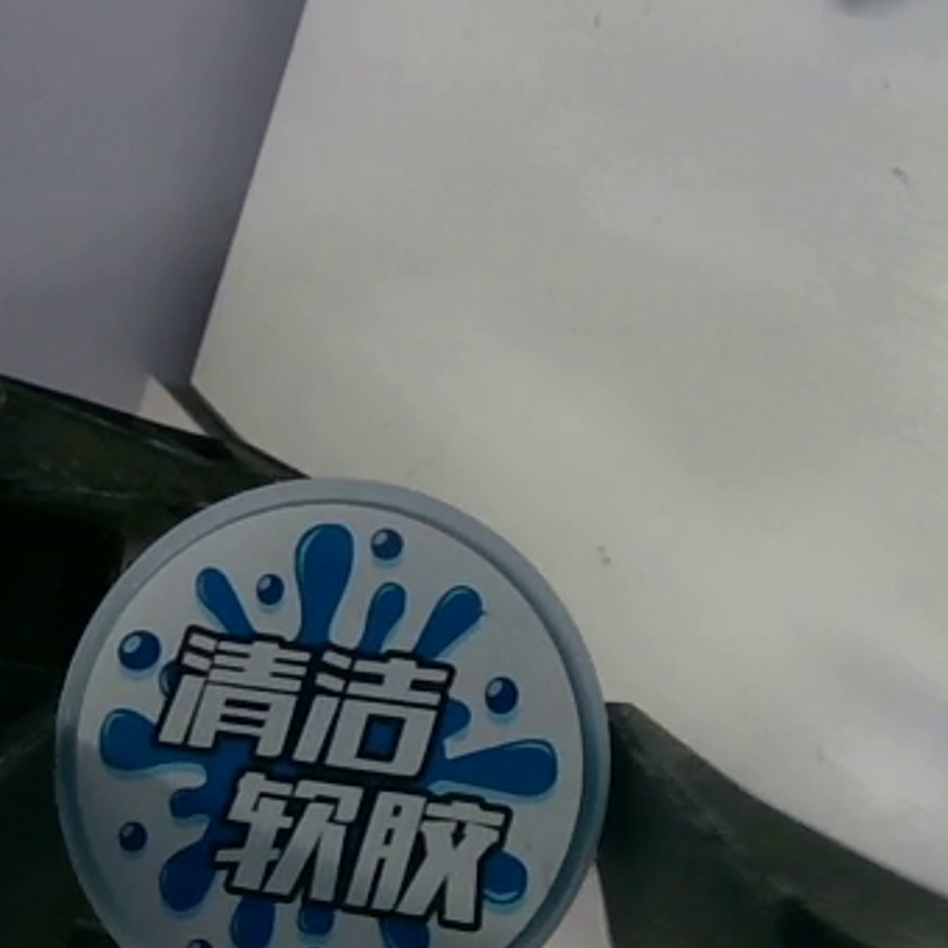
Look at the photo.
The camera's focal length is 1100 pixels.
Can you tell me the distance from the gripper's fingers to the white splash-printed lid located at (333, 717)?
~2.4 cm
